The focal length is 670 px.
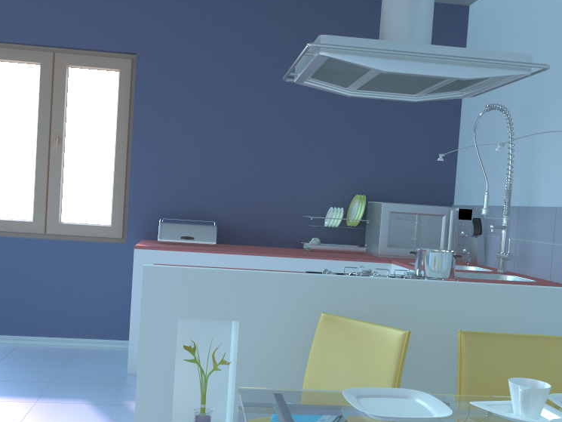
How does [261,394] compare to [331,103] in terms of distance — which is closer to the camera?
[261,394]

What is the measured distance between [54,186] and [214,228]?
1.13 m

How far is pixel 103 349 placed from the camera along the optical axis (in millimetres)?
4407

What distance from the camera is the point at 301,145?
4585mm

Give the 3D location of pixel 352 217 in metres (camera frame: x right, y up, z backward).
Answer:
(0.48, -0.04, -4.51)

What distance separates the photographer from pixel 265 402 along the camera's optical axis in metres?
1.50

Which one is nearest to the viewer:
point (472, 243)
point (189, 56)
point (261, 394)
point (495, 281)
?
point (261, 394)

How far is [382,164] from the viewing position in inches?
183

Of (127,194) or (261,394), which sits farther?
(127,194)

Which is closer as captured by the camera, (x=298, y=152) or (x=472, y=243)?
(x=472, y=243)

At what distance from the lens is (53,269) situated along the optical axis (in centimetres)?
439

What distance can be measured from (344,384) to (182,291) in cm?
66

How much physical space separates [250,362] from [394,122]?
2.73m

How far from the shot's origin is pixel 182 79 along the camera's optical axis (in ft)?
14.7

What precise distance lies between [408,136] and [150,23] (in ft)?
6.24

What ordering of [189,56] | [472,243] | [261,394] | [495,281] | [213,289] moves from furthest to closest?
1. [189,56]
2. [472,243]
3. [495,281]
4. [213,289]
5. [261,394]

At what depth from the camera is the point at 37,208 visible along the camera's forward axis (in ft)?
14.5

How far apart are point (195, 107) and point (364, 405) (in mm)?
3272

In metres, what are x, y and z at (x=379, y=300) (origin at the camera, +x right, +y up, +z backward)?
(0.35, -0.32, -2.41)

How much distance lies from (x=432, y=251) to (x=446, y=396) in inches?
39.1

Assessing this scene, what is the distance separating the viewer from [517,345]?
2.02 m

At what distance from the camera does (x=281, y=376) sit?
2.37 metres

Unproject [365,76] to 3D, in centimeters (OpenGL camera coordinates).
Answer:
(33, 52, -265)
